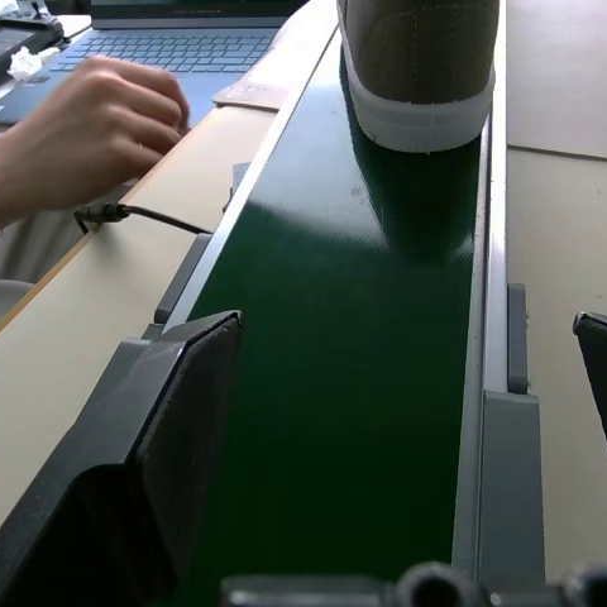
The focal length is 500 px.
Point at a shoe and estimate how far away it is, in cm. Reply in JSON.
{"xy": [417, 56], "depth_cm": 16.8}
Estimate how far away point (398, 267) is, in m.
0.160
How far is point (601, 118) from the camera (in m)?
0.310
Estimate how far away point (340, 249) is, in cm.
16.4
